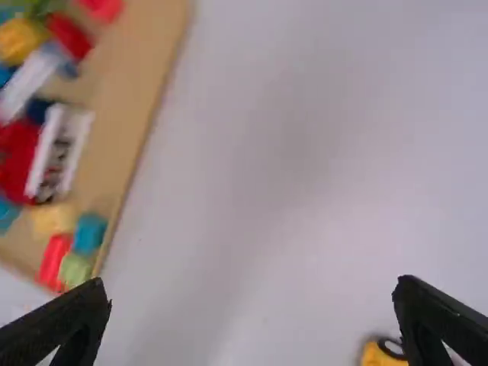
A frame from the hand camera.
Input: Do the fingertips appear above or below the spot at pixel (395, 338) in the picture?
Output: In the picture, the fingertips are above the spot at pixel (395, 338).
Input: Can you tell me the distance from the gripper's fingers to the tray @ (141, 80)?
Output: I'd put it at 29.2 cm.
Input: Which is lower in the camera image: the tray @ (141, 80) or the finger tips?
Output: In the camera image, the finger tips appear lower than the tray @ (141, 80).
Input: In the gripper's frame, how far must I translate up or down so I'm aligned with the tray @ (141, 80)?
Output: Shift 3.4 cm up.
